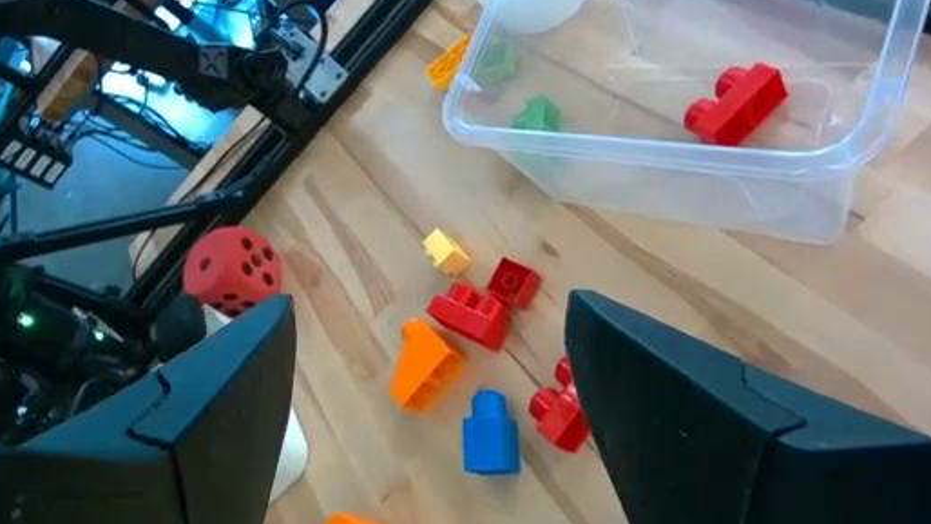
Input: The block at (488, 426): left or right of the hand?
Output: right
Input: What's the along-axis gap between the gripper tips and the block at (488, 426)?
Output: about 25.9cm
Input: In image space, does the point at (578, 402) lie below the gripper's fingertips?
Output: yes
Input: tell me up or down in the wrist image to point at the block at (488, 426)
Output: down
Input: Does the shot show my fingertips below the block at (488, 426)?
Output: no
